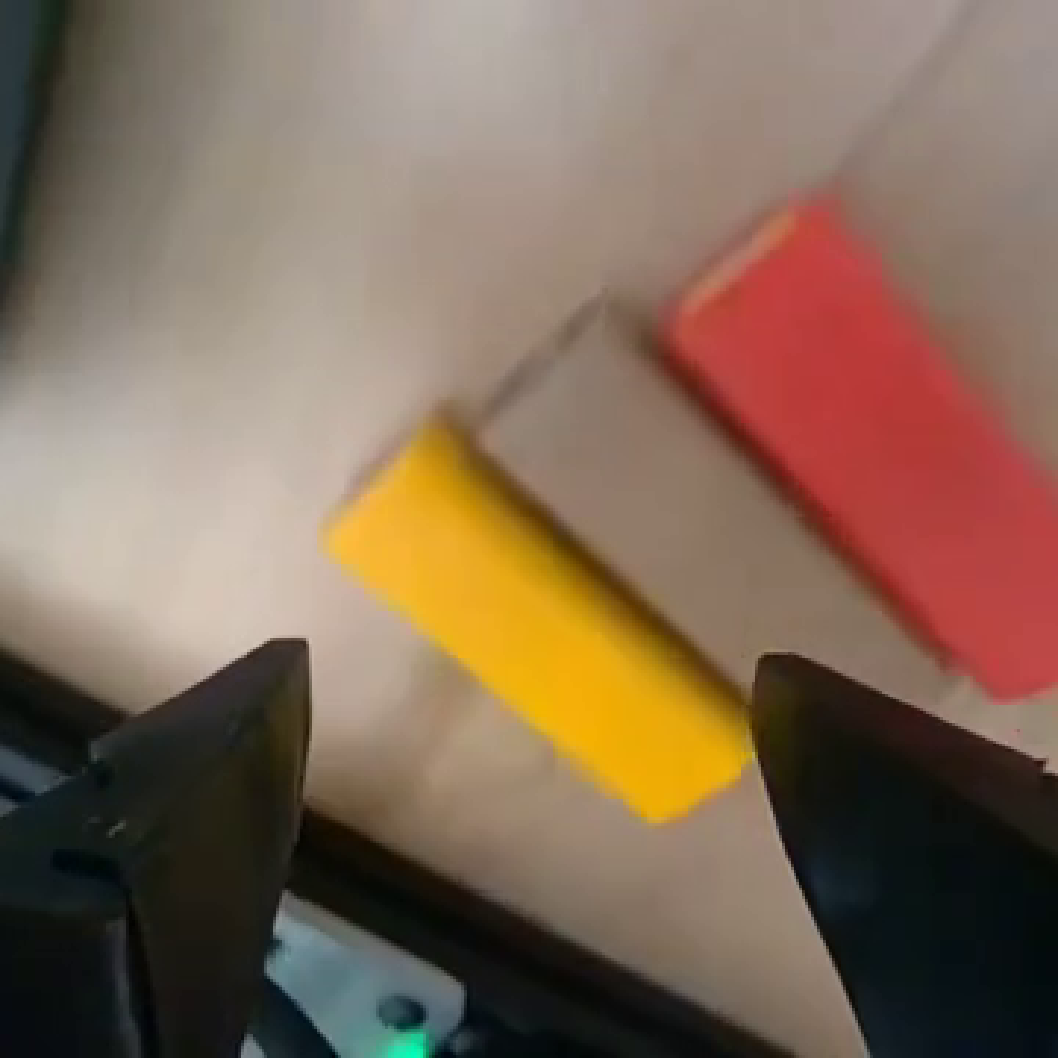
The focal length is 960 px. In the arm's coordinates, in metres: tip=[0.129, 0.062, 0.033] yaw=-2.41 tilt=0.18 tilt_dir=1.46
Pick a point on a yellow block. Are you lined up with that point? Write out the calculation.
Yellow block: at (442, 542)
Where the gripper would land: (568, 554)
Offset right in the image: about -0.019 m
Offset up in the image: about 0.002 m
Image right, in the arm's axes = (cos(yaw), sin(yaw)) = (cos(-2.41), sin(-2.41)) = (-0.744, -0.668)
Image up, in the arm's axes = (-sin(yaw), cos(yaw)) = (0.668, -0.744)
Move = offset right * image right + offset up * image up = -0.019 * (-0.744, -0.668) + 0.002 * (0.668, -0.744) = (0.015, 0.011) m
New position = tip + move = (0.129, 0.062) + (0.015, 0.011) = (0.144, 0.073) m
Length of the move = sqrt(0.015^2 + 0.011^2) = 0.019 m
Lined up (within 0.02 m)? 0.019 < 0.02, so yes
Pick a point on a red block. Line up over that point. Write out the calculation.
Red block: at (806, 354)
Where the gripper would land: (568, 554)
Offset right in the image: about 0.029 m
Offset up in the image: about 0.033 m
Image right, in the arm's axes = (cos(yaw), sin(yaw)) = (cos(-2.41), sin(-2.41)) = (-0.744, -0.668)
Image up, in the arm's axes = (-sin(yaw), cos(yaw)) = (0.668, -0.744)
Move = offset right * image right + offset up * image up = 0.029 * (-0.744, -0.668) + 0.033 * (0.668, -0.744) = (0.000, -0.044) m
New position = tip + move = (0.129, 0.062) + (0.000, -0.044) = (0.129, 0.018) m
Length of the move = sqrt(0.000^2 + (-0.044)^2) = 0.044 m
Lined up to begin with (within 0.02 m)? 0.044 >= 0.02, so no
